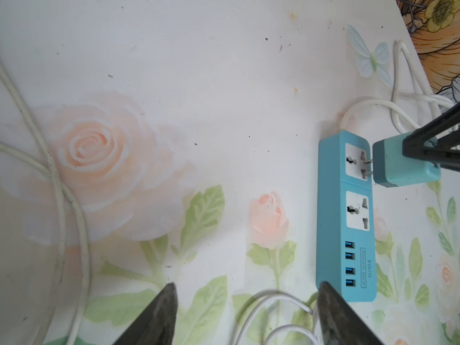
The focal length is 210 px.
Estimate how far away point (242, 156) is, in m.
0.201
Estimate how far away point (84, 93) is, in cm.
15.4
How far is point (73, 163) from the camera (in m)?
0.144
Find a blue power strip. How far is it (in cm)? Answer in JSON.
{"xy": [344, 224], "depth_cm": 20.1}
